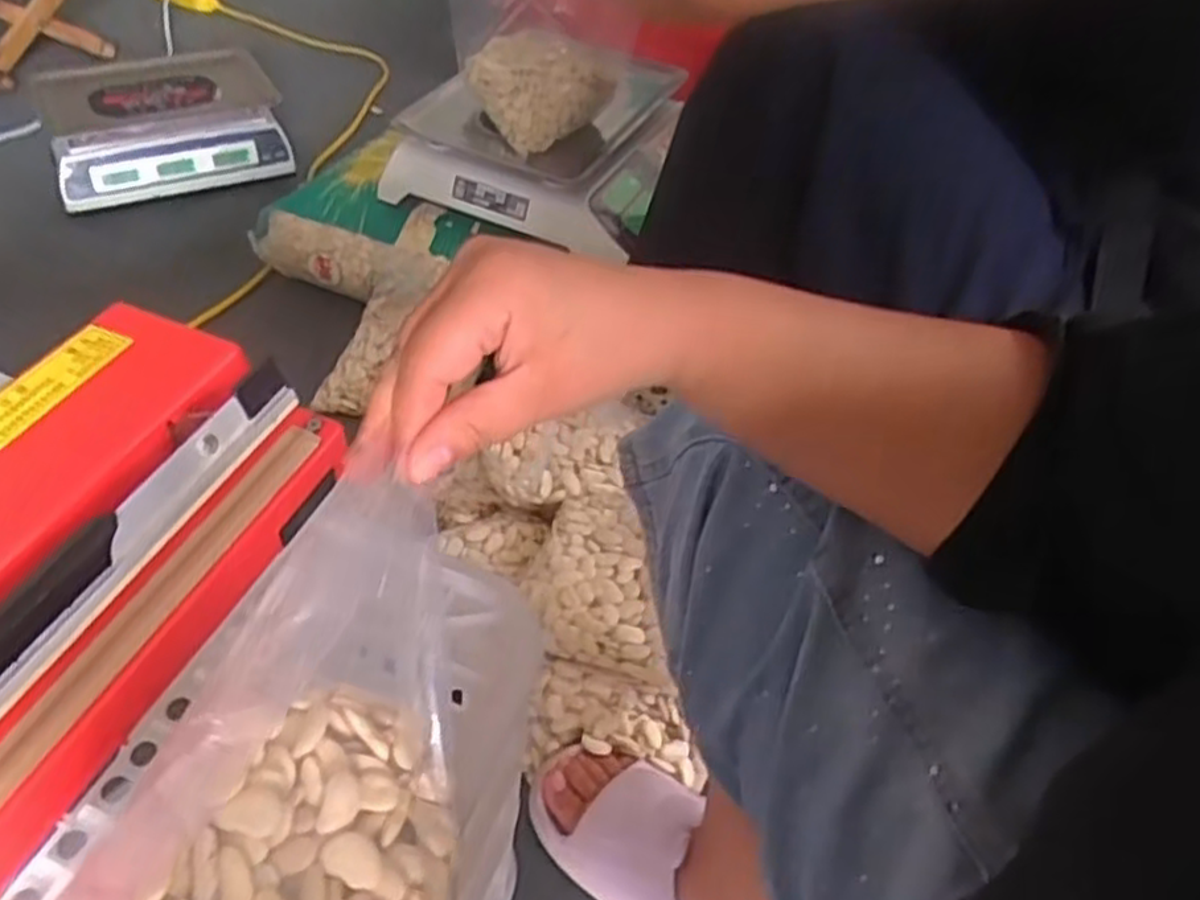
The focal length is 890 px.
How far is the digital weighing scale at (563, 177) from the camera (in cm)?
106.9
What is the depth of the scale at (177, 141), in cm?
140.1
